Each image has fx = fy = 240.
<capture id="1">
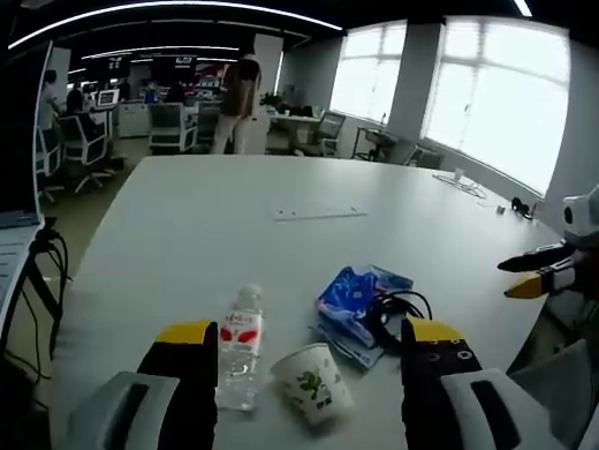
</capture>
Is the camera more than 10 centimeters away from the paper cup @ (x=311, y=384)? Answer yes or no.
Yes

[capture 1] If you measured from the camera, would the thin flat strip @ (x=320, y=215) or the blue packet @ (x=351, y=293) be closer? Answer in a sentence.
The blue packet is nearer.

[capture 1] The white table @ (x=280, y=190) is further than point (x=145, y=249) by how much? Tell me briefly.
Something like 34.8 centimeters.

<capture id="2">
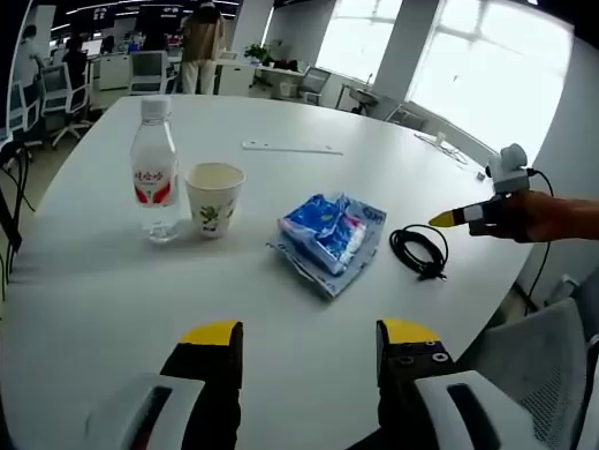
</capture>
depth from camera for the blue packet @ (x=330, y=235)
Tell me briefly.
Approximately 31.8 centimeters.

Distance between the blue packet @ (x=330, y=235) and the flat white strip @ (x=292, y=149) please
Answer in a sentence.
I get 35.5 centimeters.

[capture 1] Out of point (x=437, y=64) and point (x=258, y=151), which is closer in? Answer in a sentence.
Point (x=437, y=64) is nearer.

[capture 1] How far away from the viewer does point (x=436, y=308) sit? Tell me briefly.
Around 38.0 centimeters.

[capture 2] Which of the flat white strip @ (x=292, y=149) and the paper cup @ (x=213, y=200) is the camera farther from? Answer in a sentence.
That's the flat white strip.

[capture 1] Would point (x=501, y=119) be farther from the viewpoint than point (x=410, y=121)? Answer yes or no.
No

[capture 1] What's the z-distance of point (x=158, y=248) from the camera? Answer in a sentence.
I'd say 41.7 centimeters.

